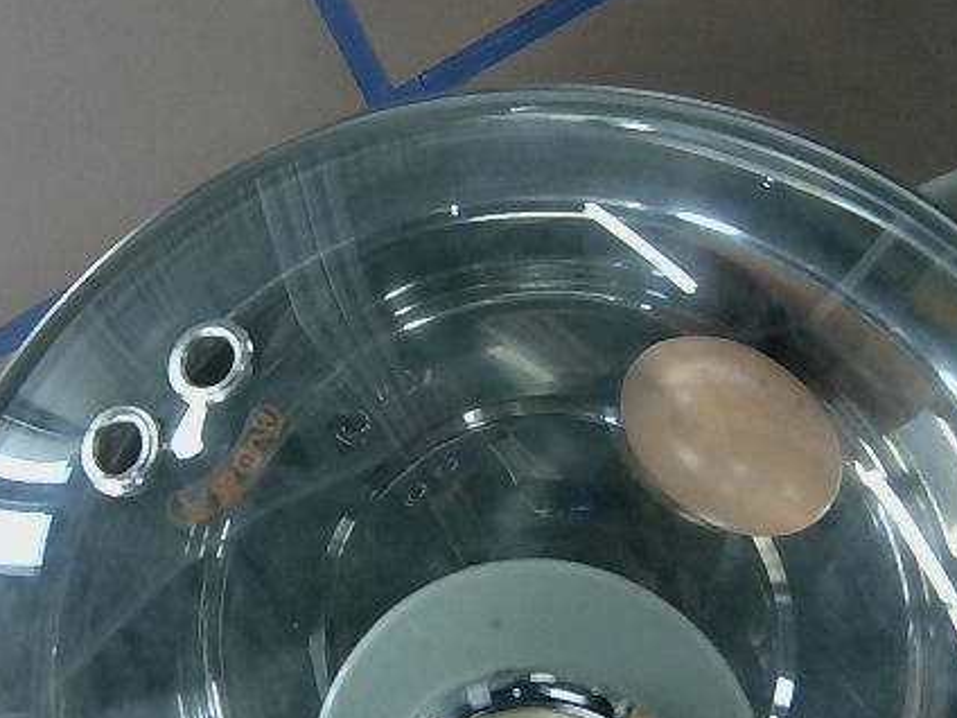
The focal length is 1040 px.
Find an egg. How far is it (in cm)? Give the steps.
Location: (732, 439)
Endpoints: (632, 364), (825, 509)
Apparent span = √((825 − 632)² + (509 − 364)²) = 241 px
Physical span ≈ 5.7 cm
Distance = focal length × physical span / apparent span = 1040 × 5.7 / 241 = 24.6 cm
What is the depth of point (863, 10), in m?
0.33
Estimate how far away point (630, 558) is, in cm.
28.3
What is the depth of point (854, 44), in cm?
32.5
